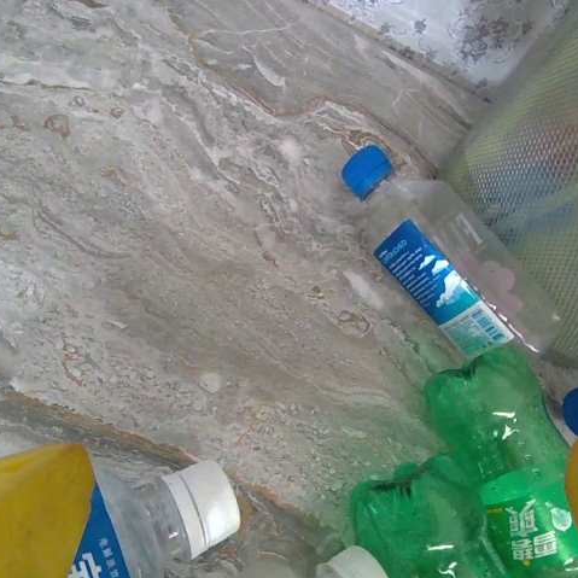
1. Which direction word would mislead someone about where the blue cap seen at 368,165 is relative to the Pocari bottle seen at 164,519, left or right?
left
2. Using a depth slice that isolates whichever of the blue cap seen at 368,165 and the green bottle seen at 419,521 is nearer, would the slice exclude the green bottle seen at 419,521?
no
3. Would nudging the camera leftward bring the blue-capped bottle seen at 427,238 closer to the middle of the view?
no
4. Which direction of camera yaw, right or left, would take the green bottle seen at 419,521 farther from the middle of the image?
left
5. If the camera moved only as far as the blue-capped bottle seen at 427,238 is away, would it still fall short of the Pocari bottle seen at 164,519?
no
6. If a robot told to pick up whichever of the Pocari bottle seen at 164,519 or the blue-capped bottle seen at 427,238 is on the left grabbed the wrong one, which did it grab?
the blue-capped bottle
